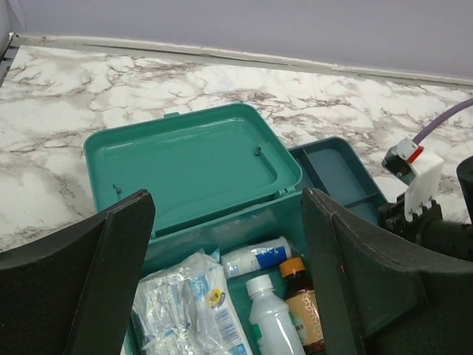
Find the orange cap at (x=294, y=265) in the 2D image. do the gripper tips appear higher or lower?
The gripper tips are higher in the 2D image.
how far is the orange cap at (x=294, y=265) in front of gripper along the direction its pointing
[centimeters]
6 cm ahead.
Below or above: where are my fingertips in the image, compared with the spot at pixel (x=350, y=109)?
The fingertips appear below the spot at pixel (x=350, y=109) in the image.
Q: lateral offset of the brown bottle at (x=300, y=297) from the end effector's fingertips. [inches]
About 3 in to the right.
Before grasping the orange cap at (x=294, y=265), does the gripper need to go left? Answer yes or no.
no
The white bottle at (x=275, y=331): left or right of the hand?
My answer: right.
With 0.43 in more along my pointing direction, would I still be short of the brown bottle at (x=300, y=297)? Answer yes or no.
yes
